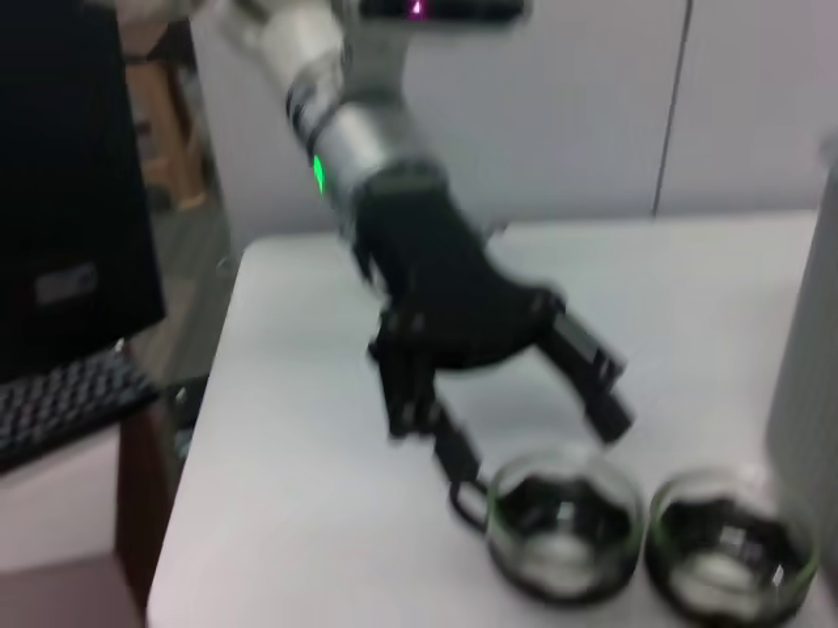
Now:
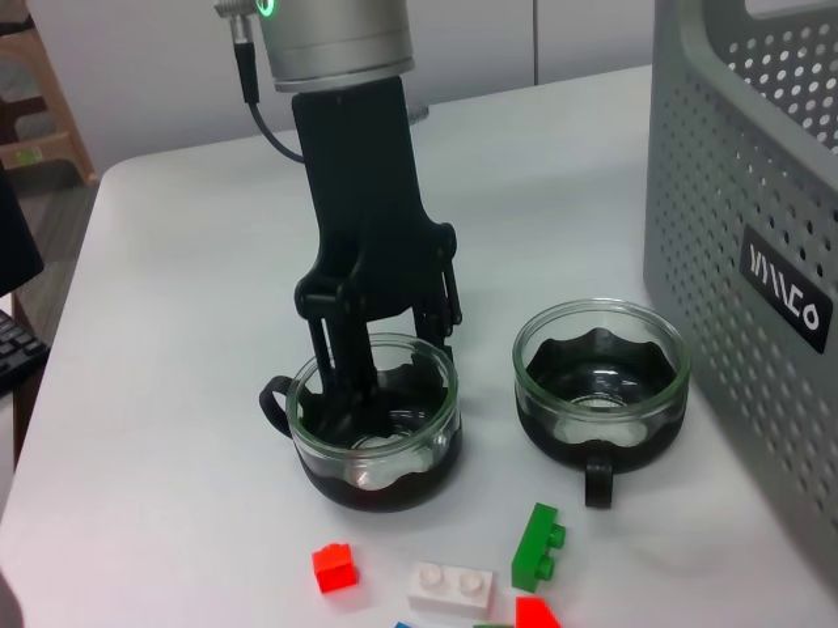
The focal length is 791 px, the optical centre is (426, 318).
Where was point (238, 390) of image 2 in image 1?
[370, 491]
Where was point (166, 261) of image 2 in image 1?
[304, 345]
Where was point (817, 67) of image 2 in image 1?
out of view
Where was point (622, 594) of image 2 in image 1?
out of view
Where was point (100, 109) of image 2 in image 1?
[249, 183]
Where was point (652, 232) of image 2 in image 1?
[787, 406]
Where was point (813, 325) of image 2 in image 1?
out of view
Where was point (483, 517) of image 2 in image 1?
out of view
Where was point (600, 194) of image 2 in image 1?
[721, 341]
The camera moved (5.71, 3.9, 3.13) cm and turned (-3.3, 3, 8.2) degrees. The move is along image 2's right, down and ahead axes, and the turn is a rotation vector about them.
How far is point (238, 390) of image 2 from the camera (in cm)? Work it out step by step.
Match in image 1: (370, 491)
Lens distortion: small
With the camera's turn undone = (370, 491) rotated by (3.3, -3, -8.2) degrees = (351, 454)
Disparity in x = 351 - 238 = 113 px
Pixels from centre = 351 - 426 = -75 px
Depth = (focal length * move right - pixels from centre * move ahead) / disparity = (791 * 5.71 - (-75) * 3.13) / 113 = (4516.61 - (-234.75)) / 113 = 4751.36 / 113 = 42.0 cm
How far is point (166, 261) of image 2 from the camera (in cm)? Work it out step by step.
Match in image 1: (304, 345)
Lens distortion: small
With the camera's turn undone = (304, 345) rotated by (3.3, -3, -8.2) degrees = (263, 320)
Disparity in x = 263 - 166 = 97 px
Pixels from centre = 263 - 426 = -163 px
Depth = (focal length * move right - pixels from centre * move ahead) / disparity = (791 * 5.71 - (-163) * 3.13) / 97 = (4516.61 - (-510.19)) / 97 = 5026.8 / 97 = 51.8 cm
